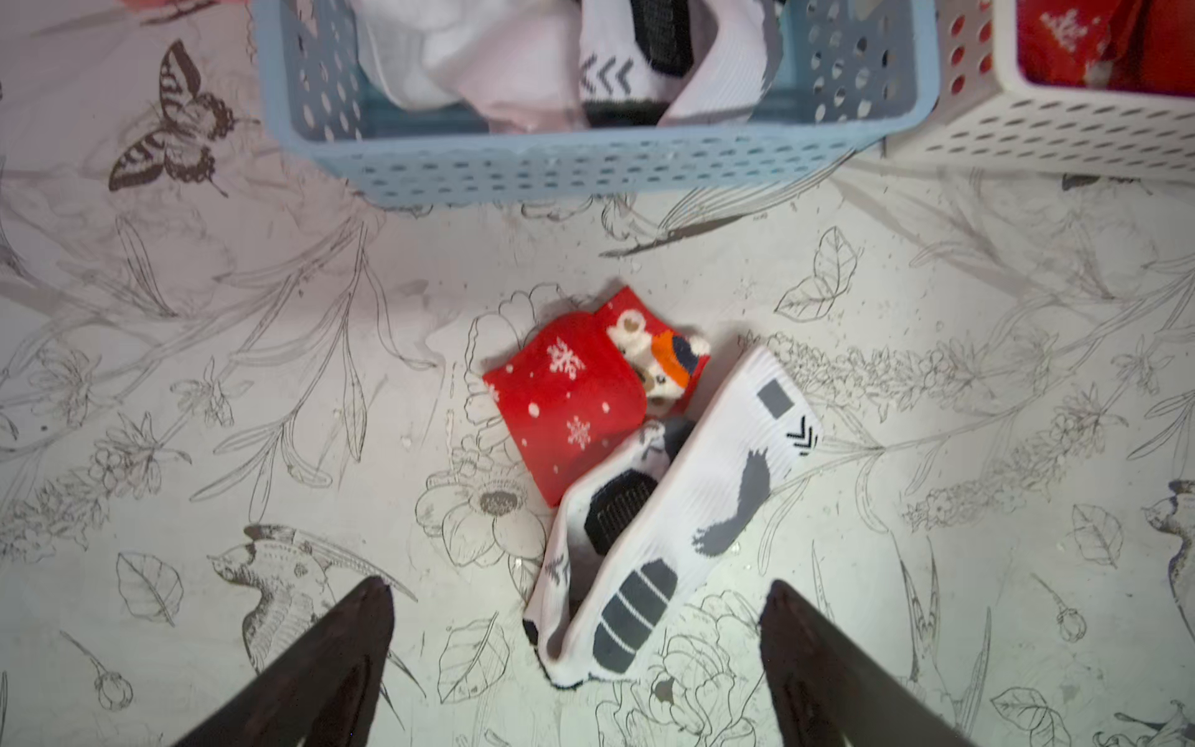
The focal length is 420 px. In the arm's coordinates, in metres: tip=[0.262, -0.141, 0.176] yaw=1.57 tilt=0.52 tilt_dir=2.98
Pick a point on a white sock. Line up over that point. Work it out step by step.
White sock: pixel (757, 431)
Spot straight below the gripper: (555, 472)
Offset right in the image ~ 0.123 m
Offset up in the image ~ 0.019 m
Image right, in the arm's axes = (cos(yaw), sin(yaw)) = (cos(1.57), sin(1.57)) = (0.001, 1.000)
Image up, in the arm's axes = (-sin(yaw), cos(yaw)) = (-1.000, 0.001)
Move = offset right * image right + offset up * image up = 0.123 * (0.001, 1.000) + 0.019 * (-1.000, 0.001) = (-0.019, 0.123) m
Target = tip + move = (0.262, -0.141) + (-0.019, 0.123) = (0.243, -0.018) m
Distance to move = sqrt((-0.019)**2 + 0.123**2) = 0.124 m
Already lined up (within 0.02 m)? 0.124 >= 0.02, so no
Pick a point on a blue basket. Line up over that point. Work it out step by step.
Blue basket: pixel (852, 91)
Spot straight below the gripper: (555, 472)
Offset right in the image ~ 0.159 m
Offset up in the image ~ 0.192 m
Image right, in the arm's axes = (cos(yaw), sin(yaw)) = (cos(1.57), sin(1.57)) = (0.001, 1.000)
Image up, in the arm's axes = (-sin(yaw), cos(yaw)) = (-1.000, 0.001)
Move = offset right * image right + offset up * image up = 0.159 * (0.001, 1.000) + 0.192 * (-1.000, 0.001) = (-0.192, 0.159) m
Target = tip + move = (0.262, -0.141) + (-0.192, 0.159) = (0.070, 0.018) m
Distance to move = sqrt((-0.192)**2 + 0.159**2) = 0.249 m
Already lined up (within 0.02 m)? 0.249 >= 0.02, so no
